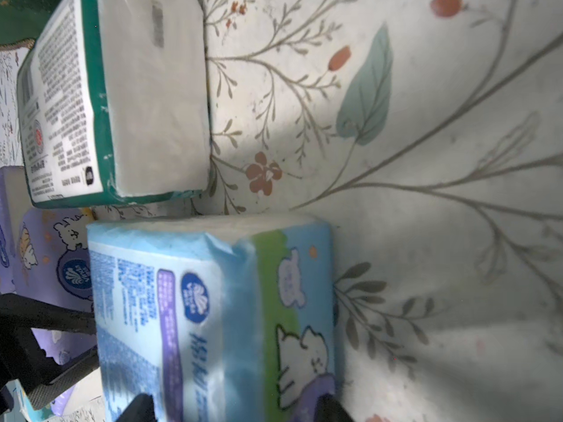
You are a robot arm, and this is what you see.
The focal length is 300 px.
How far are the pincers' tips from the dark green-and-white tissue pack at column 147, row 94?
approx 11.9 cm
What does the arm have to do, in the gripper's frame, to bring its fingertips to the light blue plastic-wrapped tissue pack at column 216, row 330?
Move the gripper 0.6 cm left, 3.2 cm up and 0.0 cm back.
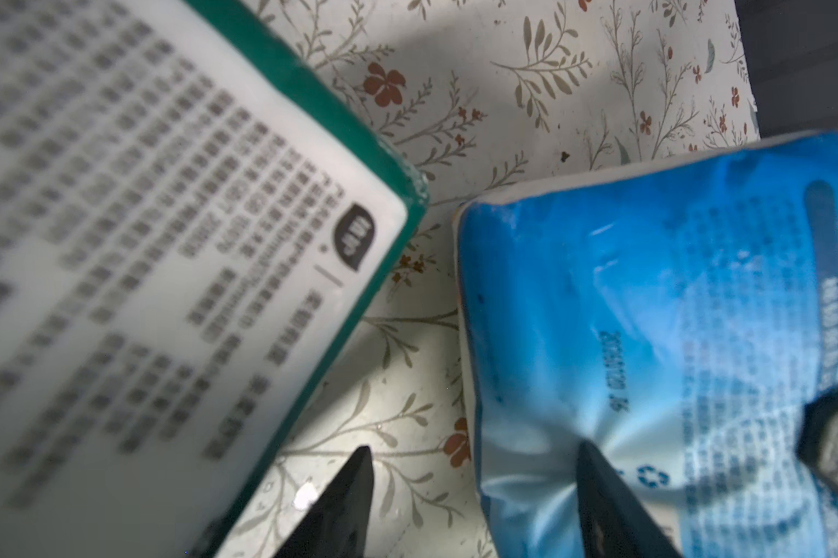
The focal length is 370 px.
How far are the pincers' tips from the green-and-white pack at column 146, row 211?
approx 8.5 cm
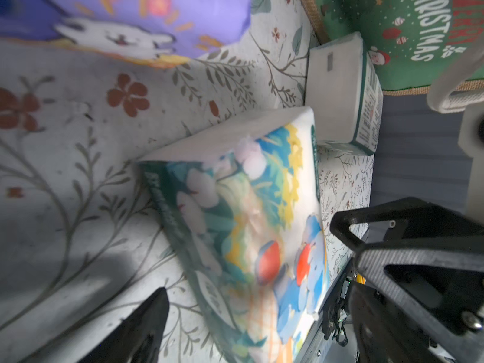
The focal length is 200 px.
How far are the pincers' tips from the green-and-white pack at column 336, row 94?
approx 17.8 cm
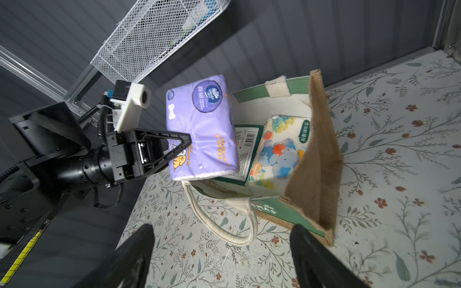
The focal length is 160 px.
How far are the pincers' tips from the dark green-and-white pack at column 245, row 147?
approx 26.0 cm
